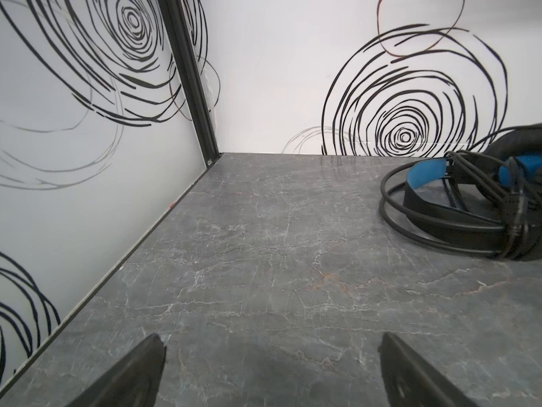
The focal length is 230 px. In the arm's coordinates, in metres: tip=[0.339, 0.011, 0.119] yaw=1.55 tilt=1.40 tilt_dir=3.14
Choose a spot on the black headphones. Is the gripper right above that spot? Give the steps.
Black headphones: at (538, 172)
Where the gripper would land: below the picture
Gap right in the picture: about 0.269 m
Gap up in the picture: about 0.162 m
Picture right, in the arm's axes = (cos(yaw), sin(yaw)) = (cos(1.55), sin(1.55)) = (0.021, 1.000)
Picture up, in the arm's axes = (-sin(yaw), cos(yaw)) = (-1.000, 0.021)
Move = gap right * picture right + gap up * picture up = 0.269 * (0.021, 1.000) + 0.162 * (-1.000, 0.021) = (-0.156, 0.272) m
Target = tip + move = (0.339, 0.011) + (-0.156, 0.272) = (0.183, 0.283) m
Distance to move = sqrt((-0.156)^2 + 0.272^2) = 0.314 m
Lined up (within 0.02 m)? 0.314 >= 0.02, so no
